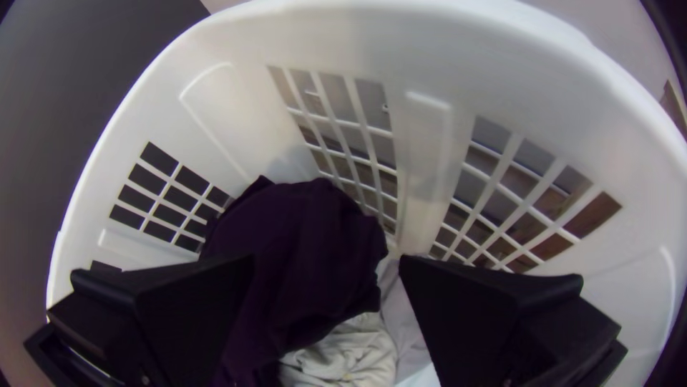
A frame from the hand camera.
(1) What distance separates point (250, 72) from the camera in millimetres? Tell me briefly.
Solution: Maybe 153 millimetres.
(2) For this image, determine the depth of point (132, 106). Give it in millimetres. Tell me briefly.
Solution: Close to 143 millimetres.
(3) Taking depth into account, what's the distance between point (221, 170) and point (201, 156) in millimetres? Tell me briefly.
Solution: approx 26 millimetres
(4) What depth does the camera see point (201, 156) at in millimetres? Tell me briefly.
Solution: Looks like 204 millimetres.
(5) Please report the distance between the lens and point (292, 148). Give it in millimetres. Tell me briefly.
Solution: Roughly 213 millimetres from the viewpoint.
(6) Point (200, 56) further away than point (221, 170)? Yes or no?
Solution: No.
